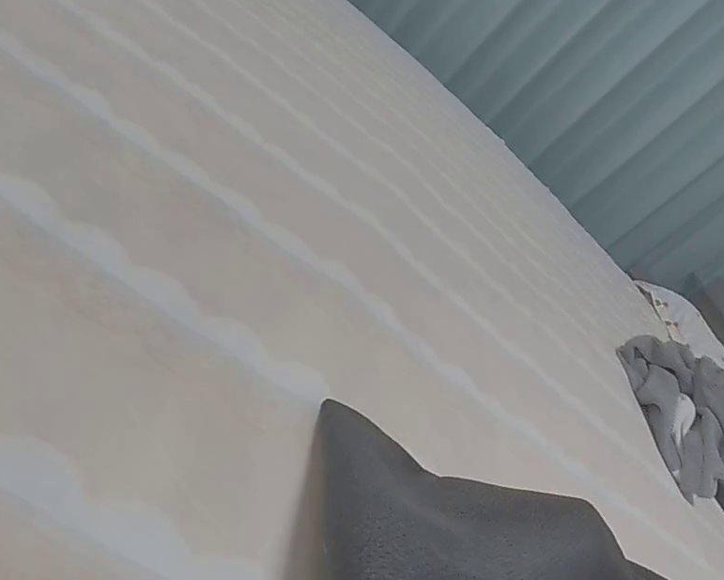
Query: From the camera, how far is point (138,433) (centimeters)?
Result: Looks like 12cm.
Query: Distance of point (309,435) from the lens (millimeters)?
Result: It's about 159mm away.
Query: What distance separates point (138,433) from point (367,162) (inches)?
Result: About 12in apart.
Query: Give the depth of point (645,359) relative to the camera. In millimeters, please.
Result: Its depth is about 560mm.
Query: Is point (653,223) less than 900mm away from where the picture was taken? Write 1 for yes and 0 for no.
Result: 0
